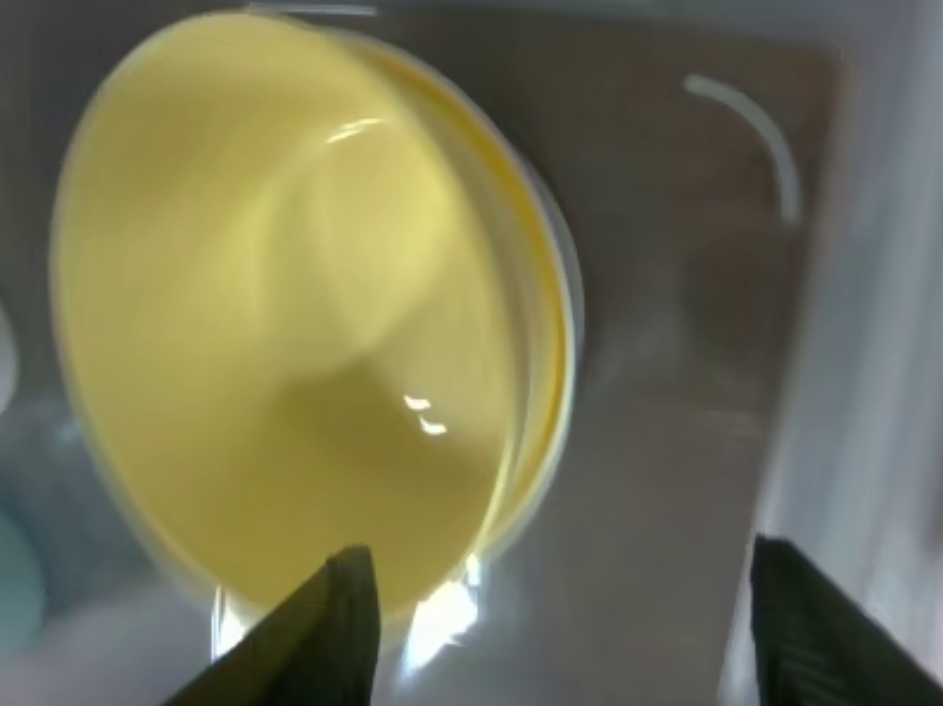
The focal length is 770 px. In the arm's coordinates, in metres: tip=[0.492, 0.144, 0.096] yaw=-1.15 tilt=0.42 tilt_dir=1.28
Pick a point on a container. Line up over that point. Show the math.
Container: at (747, 53)
Where the gripper would land: (680, 385)
Gap right in the image ~ 0.013 m
Gap up in the image ~ 0.078 m
Image right, in the arm's axes = (cos(yaw), sin(yaw)) = (cos(-1.15), sin(-1.15)) = (0.408, -0.913)
Image up, in the arm's axes = (-sin(yaw), cos(yaw)) = (0.913, 0.408)
Move = gap right * image right + gap up * image up = 0.013 * (0.408, -0.913) + 0.078 * (0.913, 0.408) = (0.077, 0.020) m
Target = tip + move = (0.492, 0.144) + (0.077, 0.020) = (0.569, 0.164) m
Length of the move = sqrt(0.077**2 + 0.020**2) = 0.080 m
Lined up to begin with (within 0.02 m)? 0.080 >= 0.02, so no
